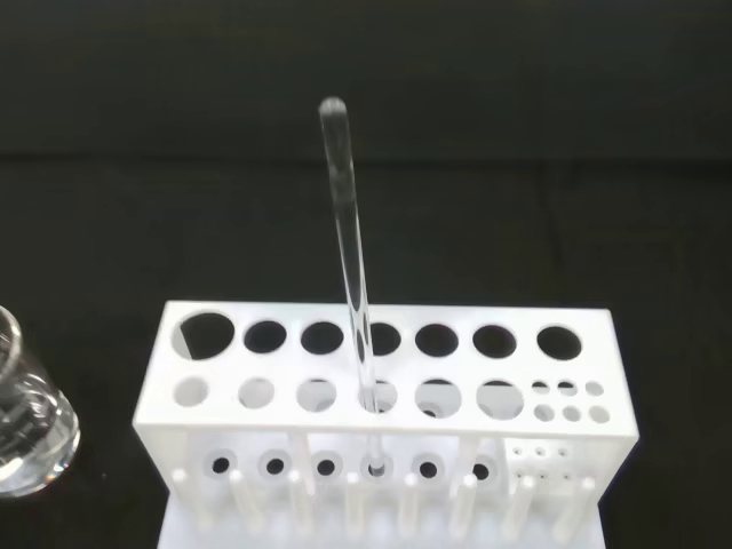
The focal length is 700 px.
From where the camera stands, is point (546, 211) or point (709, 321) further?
point (546, 211)

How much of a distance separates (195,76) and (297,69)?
92 mm

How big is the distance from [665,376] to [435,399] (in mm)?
143

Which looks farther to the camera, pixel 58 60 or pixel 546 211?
pixel 58 60

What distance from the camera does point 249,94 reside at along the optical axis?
0.61 metres

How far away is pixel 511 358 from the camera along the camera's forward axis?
1.105 feet

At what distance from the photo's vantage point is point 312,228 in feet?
1.68

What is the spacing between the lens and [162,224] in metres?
0.51

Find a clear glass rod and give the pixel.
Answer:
(349,251)

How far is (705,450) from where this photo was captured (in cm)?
40.0

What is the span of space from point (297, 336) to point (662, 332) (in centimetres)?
24.7

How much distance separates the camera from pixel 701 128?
1.893 ft

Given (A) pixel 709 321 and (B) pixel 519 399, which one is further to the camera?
(A) pixel 709 321

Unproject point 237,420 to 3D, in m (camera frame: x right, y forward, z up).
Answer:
(-0.059, 0.316, -0.066)

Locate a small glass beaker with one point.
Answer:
(23, 423)

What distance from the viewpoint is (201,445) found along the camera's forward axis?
0.40 metres

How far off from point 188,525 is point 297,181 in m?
0.27

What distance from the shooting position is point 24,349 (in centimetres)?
34.1

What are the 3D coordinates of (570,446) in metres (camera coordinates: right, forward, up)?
(0.109, 0.383, -0.094)
